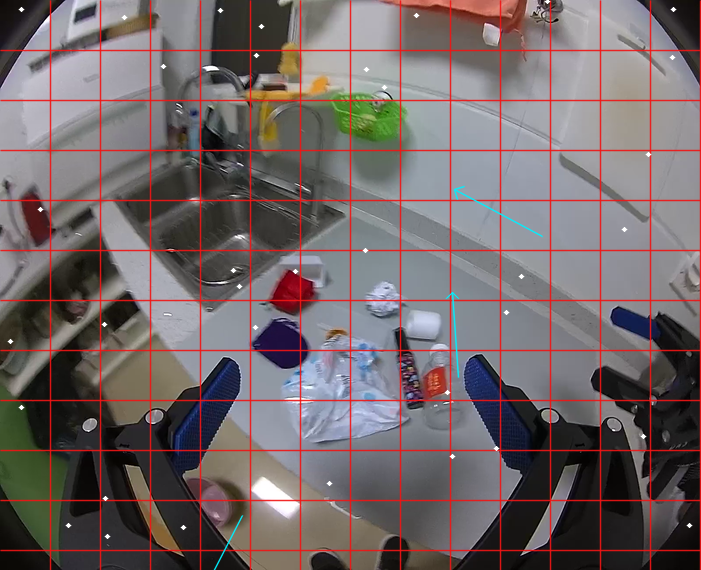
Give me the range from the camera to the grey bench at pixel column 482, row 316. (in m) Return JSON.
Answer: {"value_m": 0.472}
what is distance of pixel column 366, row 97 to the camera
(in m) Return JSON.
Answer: {"value_m": 0.483}
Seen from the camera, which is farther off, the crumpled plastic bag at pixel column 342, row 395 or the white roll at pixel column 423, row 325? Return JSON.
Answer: {"value": "white roll"}
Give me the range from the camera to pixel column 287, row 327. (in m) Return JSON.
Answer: {"value_m": 0.397}
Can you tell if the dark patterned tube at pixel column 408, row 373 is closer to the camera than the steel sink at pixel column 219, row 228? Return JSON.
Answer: {"value": true}
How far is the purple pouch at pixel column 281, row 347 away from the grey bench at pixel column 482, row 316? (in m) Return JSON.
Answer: {"value_m": 0.368}
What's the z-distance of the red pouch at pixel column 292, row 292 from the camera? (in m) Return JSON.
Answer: {"value_m": 0.405}
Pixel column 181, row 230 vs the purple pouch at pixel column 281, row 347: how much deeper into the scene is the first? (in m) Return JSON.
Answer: {"value_m": 0.236}
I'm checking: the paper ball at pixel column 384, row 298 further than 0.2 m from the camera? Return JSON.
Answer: {"value": true}
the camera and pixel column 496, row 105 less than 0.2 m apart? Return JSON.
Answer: {"value": false}
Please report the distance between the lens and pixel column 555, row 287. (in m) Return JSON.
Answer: {"value_m": 0.471}
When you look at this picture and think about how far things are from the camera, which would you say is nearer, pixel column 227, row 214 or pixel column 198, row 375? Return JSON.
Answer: {"value": "pixel column 198, row 375"}
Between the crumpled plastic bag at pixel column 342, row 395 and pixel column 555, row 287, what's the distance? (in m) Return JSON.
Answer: {"value_m": 0.510}
